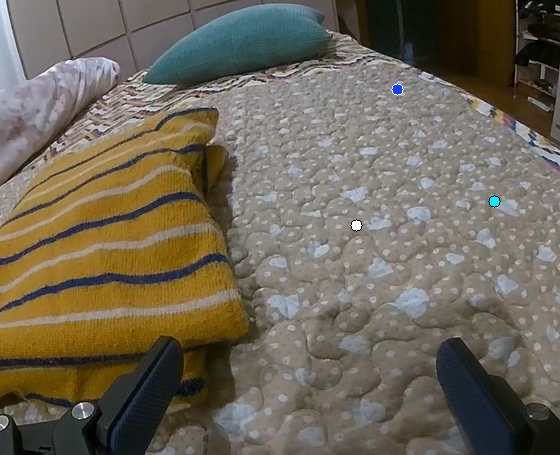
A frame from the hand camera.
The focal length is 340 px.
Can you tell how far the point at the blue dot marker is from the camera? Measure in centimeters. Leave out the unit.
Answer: 40.8
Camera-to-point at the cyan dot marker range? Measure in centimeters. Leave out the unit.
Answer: 18.7
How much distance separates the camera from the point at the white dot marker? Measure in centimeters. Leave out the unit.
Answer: 19.8
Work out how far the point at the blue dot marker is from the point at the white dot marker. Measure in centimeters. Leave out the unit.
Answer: 30.1
